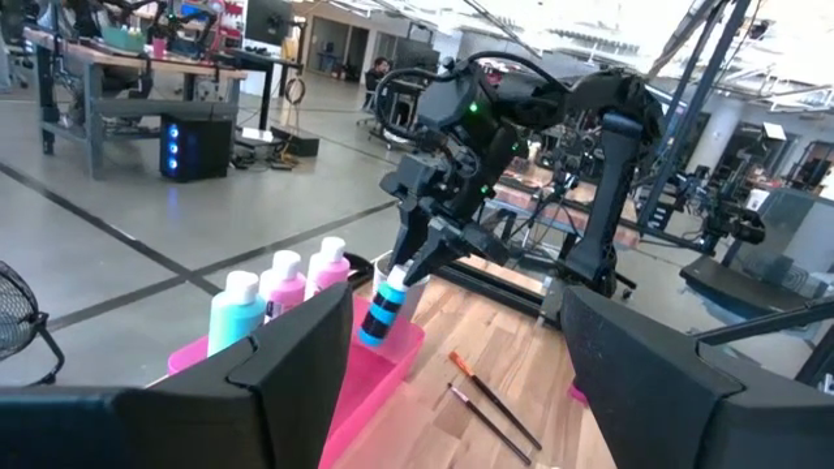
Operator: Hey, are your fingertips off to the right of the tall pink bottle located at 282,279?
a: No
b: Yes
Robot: b
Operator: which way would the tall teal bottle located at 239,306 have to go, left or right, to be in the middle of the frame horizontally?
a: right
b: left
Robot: a
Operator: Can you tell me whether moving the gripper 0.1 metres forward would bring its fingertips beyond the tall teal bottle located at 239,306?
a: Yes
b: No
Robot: b
